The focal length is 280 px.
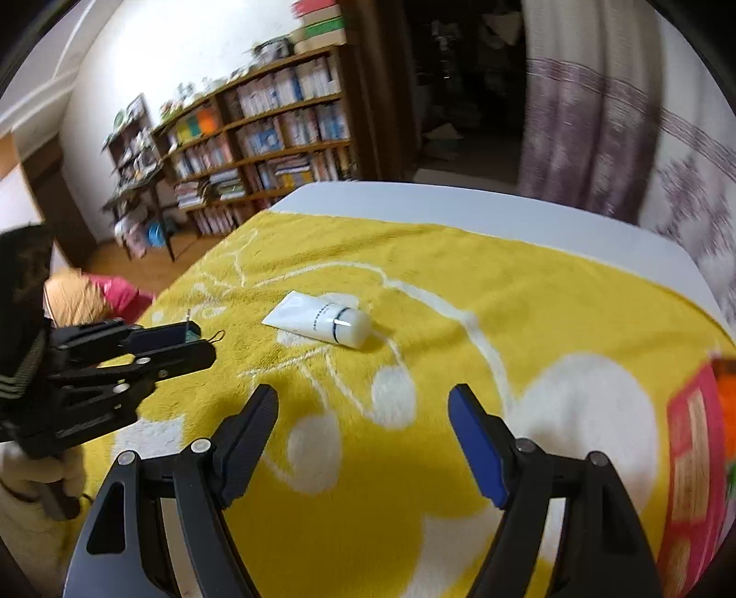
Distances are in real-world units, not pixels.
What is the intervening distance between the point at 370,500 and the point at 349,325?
11.8 cm

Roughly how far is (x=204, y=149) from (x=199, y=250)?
2.680 ft

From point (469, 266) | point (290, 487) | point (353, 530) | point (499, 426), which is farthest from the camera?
point (469, 266)

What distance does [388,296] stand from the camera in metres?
0.248

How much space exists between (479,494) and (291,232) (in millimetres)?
367

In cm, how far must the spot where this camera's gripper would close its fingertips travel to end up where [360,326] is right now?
8.0

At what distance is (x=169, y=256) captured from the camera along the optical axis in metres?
2.044

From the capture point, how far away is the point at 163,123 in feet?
4.396

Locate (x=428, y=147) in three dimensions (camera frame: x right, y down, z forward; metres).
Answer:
(0.681, -1.701, 2.478)

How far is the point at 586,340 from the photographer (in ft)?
0.576

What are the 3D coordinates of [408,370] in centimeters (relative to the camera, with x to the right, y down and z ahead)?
(3.2, 4.0, 19.2)

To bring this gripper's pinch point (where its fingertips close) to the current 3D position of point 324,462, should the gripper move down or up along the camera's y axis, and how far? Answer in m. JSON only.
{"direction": "down", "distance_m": 0.054}

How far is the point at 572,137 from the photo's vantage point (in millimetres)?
360

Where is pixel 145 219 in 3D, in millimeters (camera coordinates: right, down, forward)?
(-2371, -1036, 2285)

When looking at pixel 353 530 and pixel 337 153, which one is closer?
pixel 353 530

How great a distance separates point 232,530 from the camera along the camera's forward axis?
0.122 meters

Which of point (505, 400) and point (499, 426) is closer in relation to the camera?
point (499, 426)

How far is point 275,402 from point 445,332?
0.140m

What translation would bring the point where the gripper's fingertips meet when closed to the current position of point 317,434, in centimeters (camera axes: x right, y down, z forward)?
(-3.0, 4.1, 4.0)

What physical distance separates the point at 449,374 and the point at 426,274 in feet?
0.365

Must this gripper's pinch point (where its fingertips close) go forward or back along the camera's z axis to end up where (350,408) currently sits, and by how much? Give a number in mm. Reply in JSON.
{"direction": "forward", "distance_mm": 50}

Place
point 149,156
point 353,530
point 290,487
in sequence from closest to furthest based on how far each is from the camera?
point 353,530 → point 290,487 → point 149,156

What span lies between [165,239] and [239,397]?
239.3 centimetres

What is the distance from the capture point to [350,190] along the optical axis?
469mm

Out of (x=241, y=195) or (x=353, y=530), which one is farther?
(x=241, y=195)

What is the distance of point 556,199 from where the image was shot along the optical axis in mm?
474

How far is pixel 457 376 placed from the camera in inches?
7.18
